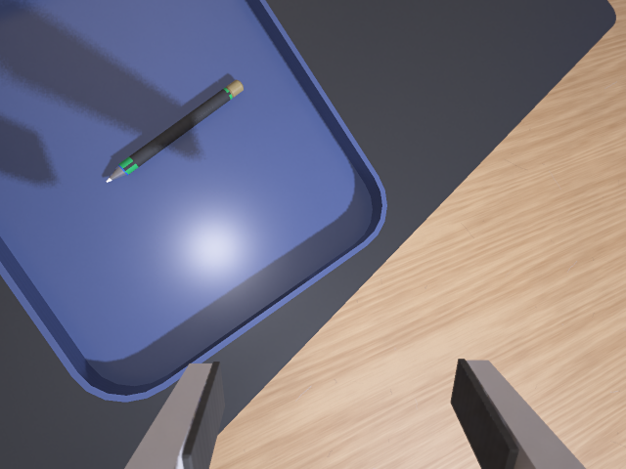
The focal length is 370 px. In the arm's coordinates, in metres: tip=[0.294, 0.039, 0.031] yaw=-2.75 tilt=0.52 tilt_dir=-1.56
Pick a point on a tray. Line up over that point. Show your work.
Tray: at (184, 209)
Where the gripper would land: (286, 331)
Gap right in the picture ≈ -0.058 m
Gap up in the picture ≈ 0.069 m
Picture right, in the arm's axes = (cos(yaw), sin(yaw)) = (cos(-2.75), sin(-2.75)) = (-0.924, -0.382)
Picture up, in the arm's axes = (-sin(yaw), cos(yaw)) = (0.382, -0.924)
Move = gap right × picture right + gap up × picture up = -0.058 × (-0.924, -0.382) + 0.069 × (0.382, -0.924) = (0.080, -0.042) m
Goal = tip + move = (0.294, 0.039) + (0.080, -0.042) = (0.374, -0.003) m
Distance to move = √(0.080² + (-0.042)²) = 0.090 m
Lined up before moving (within 0.02 m)? 0.090 ≥ 0.02, so no
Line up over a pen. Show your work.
Pen: at (176, 130)
Where the gripper would land: (286, 331)
Gap right in the picture ≈ -0.063 m
Gap up in the picture ≈ 0.112 m
Picture right, in the arm's axes = (cos(yaw), sin(yaw)) = (cos(-2.75), sin(-2.75)) = (-0.924, -0.382)
Picture up, in the arm's axes = (-sin(yaw), cos(yaw)) = (0.382, -0.924)
Move = gap right × picture right + gap up × picture up = -0.063 × (-0.924, -0.382) + 0.112 × (0.382, -0.924) = (0.101, -0.079) m
Goal = tip + move = (0.294, 0.039) + (0.101, -0.079) = (0.395, -0.040) m
Distance to move = √(0.101² + (-0.079)²) = 0.128 m
Lined up before moving (within 0.02 m)? 0.128 ≥ 0.02, so no
